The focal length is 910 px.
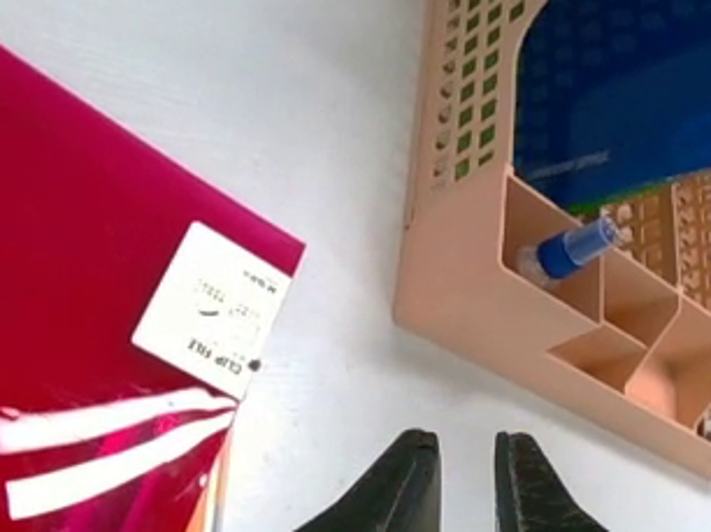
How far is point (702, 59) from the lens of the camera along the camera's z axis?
1.627 ft

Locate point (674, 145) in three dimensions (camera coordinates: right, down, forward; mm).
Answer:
(175, -67, 488)

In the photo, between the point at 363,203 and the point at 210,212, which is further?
the point at 363,203

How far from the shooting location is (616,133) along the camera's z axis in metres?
0.522

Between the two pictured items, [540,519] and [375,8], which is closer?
[540,519]

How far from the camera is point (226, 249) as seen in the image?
43.5 cm

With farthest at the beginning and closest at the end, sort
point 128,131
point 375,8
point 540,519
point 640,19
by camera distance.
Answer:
point 375,8 > point 640,19 > point 128,131 > point 540,519

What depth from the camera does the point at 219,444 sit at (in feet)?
1.285

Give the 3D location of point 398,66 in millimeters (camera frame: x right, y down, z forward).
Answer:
(30, -132, 621)

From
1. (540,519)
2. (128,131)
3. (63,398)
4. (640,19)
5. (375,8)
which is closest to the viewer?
(540,519)

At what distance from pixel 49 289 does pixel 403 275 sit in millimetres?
218

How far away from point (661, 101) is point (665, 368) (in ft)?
0.725

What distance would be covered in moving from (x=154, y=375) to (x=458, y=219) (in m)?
0.205

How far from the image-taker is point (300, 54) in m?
0.566

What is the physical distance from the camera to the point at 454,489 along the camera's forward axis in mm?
504

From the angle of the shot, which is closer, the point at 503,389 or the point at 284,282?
the point at 284,282

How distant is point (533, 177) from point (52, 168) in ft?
0.911

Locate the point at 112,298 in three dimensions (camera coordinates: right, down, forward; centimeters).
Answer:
(-9.8, 1.4, 39.4)

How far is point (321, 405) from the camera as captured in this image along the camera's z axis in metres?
0.472

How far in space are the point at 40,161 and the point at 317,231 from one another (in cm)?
15.8

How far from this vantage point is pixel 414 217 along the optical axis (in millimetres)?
563

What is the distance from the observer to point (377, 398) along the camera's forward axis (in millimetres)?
497

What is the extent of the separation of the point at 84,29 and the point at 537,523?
0.432 meters
